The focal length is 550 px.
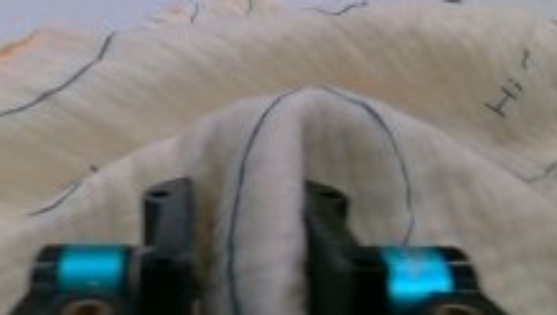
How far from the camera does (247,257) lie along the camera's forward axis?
0.313 feet

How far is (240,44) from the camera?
0.553ft

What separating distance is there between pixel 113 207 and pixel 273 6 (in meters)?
0.157

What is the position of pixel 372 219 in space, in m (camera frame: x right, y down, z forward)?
(0.020, 0.014, 0.127)

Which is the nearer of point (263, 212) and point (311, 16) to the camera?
point (263, 212)

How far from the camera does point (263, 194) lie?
10.3 centimetres

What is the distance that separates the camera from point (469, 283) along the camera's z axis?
8.3 centimetres

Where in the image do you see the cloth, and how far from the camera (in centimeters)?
(410, 59), 18.2 centimeters

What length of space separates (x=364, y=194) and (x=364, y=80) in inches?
2.42

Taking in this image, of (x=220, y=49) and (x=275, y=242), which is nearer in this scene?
(x=275, y=242)

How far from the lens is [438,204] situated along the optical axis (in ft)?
0.421

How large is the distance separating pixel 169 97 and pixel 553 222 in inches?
4.04

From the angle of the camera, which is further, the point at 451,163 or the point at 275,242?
the point at 451,163

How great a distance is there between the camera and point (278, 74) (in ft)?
0.559

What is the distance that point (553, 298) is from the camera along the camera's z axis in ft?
0.428

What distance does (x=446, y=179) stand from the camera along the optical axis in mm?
128

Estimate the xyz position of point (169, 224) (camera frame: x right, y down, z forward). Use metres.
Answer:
(-0.018, 0.011, 0.088)

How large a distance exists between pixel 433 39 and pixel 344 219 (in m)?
0.098
